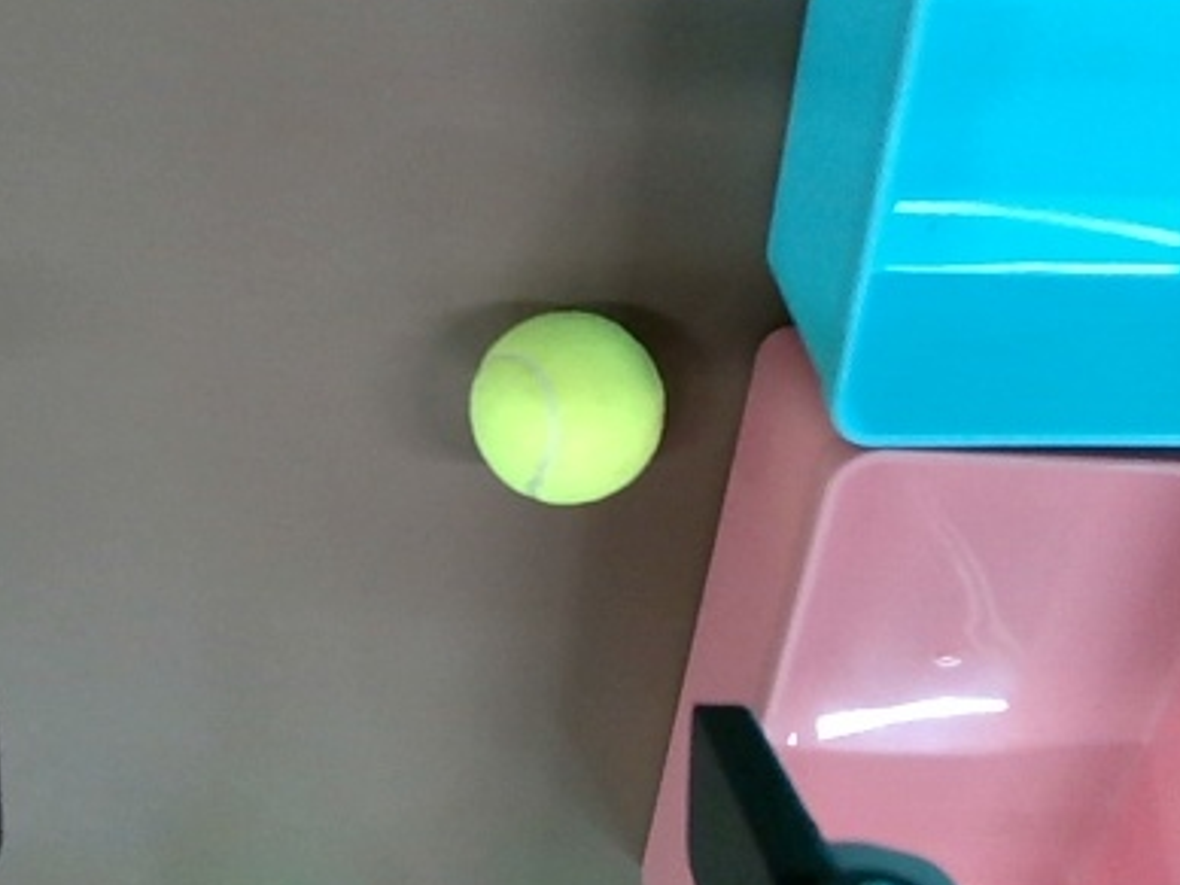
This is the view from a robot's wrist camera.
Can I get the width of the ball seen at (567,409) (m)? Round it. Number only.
0.07
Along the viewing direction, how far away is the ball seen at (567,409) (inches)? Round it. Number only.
15
